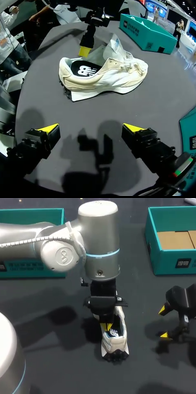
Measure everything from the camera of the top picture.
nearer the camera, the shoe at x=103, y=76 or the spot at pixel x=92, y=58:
The shoe at x=103, y=76
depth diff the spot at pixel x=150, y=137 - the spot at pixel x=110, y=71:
-123mm
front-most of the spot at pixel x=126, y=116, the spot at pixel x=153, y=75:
The spot at pixel x=126, y=116
